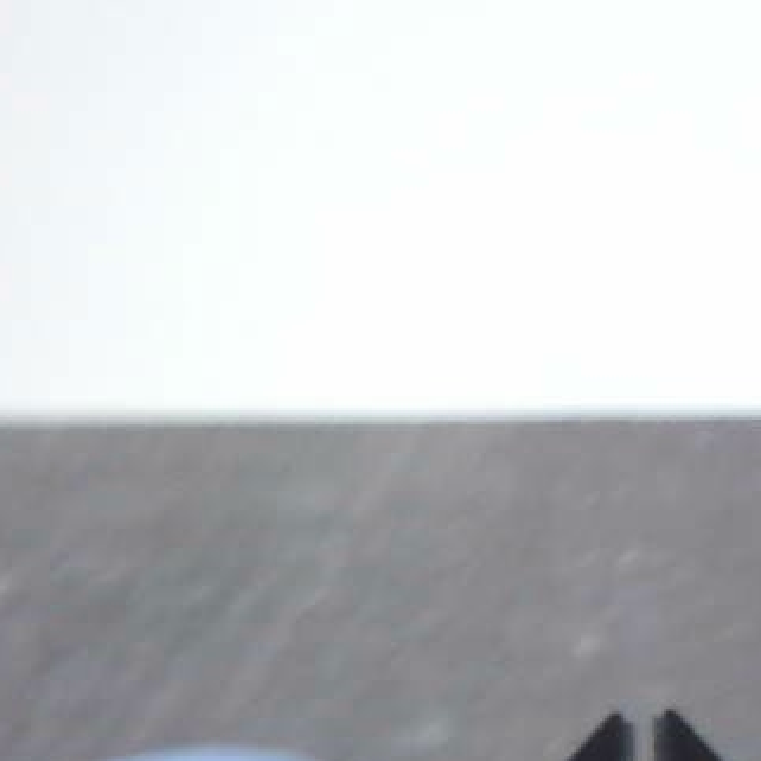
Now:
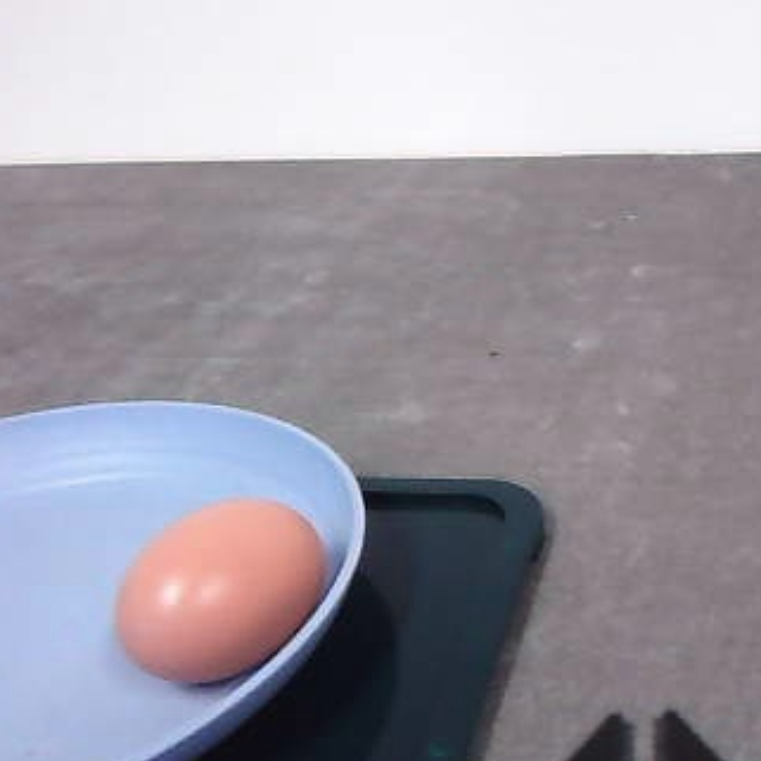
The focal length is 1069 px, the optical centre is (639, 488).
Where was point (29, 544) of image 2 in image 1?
out of view
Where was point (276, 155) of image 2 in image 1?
[284, 416]
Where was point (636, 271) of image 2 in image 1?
[626, 559]
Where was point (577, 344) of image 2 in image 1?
[579, 648]
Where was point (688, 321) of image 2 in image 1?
[676, 620]
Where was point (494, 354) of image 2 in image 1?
[504, 659]
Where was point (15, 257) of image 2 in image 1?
[47, 541]
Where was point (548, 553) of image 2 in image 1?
out of view
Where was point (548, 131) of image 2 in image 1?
[537, 397]
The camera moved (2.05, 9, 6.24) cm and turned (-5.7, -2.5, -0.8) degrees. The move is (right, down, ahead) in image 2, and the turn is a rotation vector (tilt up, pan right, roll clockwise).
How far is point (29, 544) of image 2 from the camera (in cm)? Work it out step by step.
In image 1: out of view, so can't triangulate
Depth by eye: about 34.9 cm
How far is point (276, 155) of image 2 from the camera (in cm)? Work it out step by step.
In image 1: (284, 416)
Lens distortion: small
Without the rotation = (284, 416) rotated by (5.7, 2.5, 0.8) degrees = (333, 305)
Disparity in y = 305 - 155 = 150 px
Pixels from centre = 305 - 488 = -183 px
Depth = (focal length * move down - pixels from centre * move ahead) / disparity = (1069 * 9 - (-183) * 6.24) / 150 = (9621 - (-1141.92)) / 150 = 10762.92 / 150 = 71.8 cm
